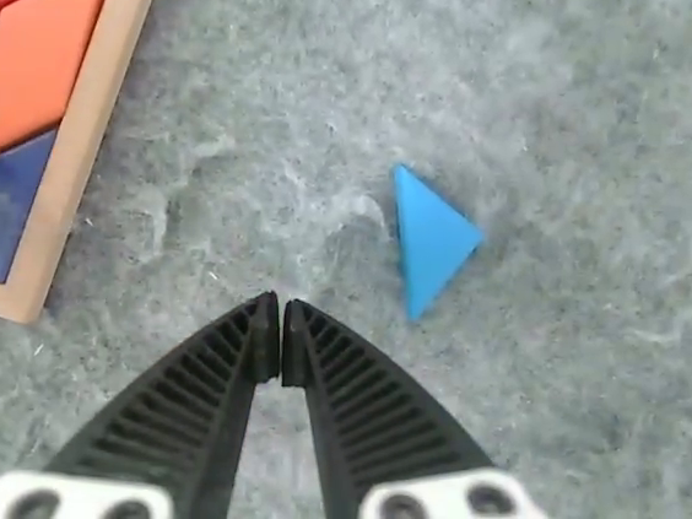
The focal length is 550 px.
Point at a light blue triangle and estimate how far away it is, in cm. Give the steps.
Pixel: (432, 238)
Edges: (399, 243), (482, 235)
Span in pixels = √((482 − 399)² + (243 − 235)²) = 83 px
Actual span ≈ 2.6 cm
Depth = focal length × actual span ÷ span in pixels = 550 × 2.6 ÷ 83 = 17.2 cm
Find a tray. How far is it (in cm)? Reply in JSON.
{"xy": [79, 165], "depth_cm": 16.5}
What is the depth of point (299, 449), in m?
0.179
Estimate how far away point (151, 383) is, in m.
0.096
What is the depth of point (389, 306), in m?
0.178
